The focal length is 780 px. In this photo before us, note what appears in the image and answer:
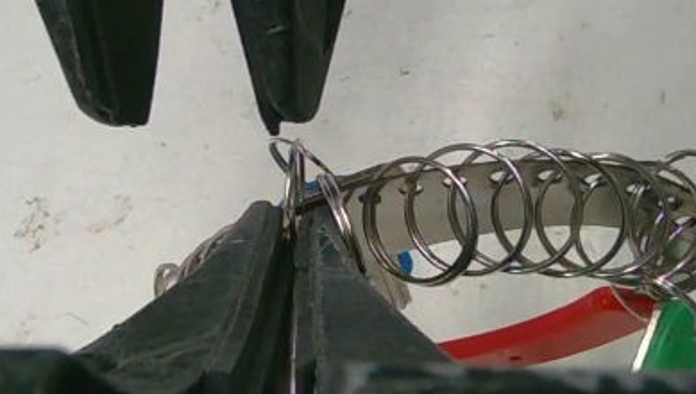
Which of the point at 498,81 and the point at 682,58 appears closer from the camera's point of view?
the point at 682,58

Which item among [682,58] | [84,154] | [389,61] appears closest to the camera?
[682,58]

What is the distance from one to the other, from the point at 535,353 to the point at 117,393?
179mm

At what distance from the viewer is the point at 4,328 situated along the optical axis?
36.2cm

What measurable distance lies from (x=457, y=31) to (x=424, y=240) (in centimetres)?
26.2

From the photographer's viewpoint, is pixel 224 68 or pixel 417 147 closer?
pixel 417 147

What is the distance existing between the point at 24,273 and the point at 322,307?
328 mm

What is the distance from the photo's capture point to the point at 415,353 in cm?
8.0

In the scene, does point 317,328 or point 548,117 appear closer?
point 317,328

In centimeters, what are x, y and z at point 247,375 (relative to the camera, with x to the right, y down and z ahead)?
(-1.0, 1.8, 8.1)

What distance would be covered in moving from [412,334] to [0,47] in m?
0.518

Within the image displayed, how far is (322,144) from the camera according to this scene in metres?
0.370

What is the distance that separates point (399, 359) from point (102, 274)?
310 millimetres

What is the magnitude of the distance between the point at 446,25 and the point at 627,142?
11.8 cm

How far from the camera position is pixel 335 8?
0.412 feet

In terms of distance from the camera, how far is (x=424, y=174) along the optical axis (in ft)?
0.471

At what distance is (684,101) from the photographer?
32.1 cm

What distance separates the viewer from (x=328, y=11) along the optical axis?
12.4 cm

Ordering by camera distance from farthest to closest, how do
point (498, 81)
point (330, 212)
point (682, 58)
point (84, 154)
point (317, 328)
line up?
point (84, 154) > point (498, 81) > point (682, 58) > point (330, 212) > point (317, 328)

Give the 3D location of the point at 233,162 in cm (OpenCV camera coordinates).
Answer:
(-5.7, -1.7, 38.2)

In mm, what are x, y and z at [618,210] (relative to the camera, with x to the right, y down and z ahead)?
(51, 2, 148)

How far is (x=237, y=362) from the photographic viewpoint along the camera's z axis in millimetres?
78

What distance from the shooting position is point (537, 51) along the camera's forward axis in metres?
0.364
